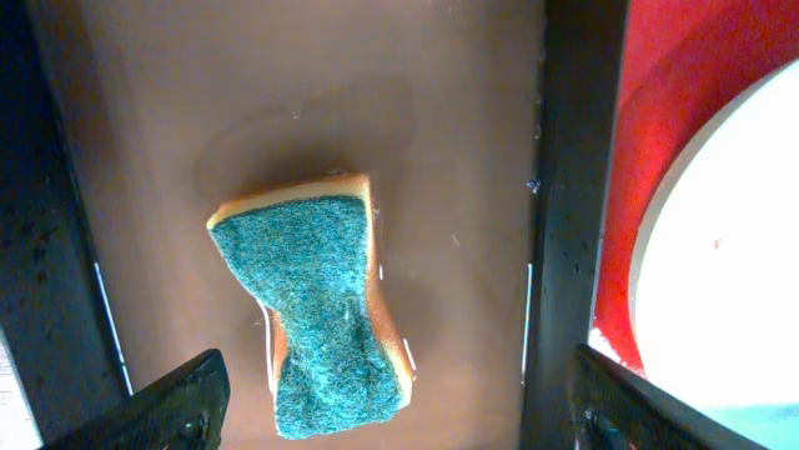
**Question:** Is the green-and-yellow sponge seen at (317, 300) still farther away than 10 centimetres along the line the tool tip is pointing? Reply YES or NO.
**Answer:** NO

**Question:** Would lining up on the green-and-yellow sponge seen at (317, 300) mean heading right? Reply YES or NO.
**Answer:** NO

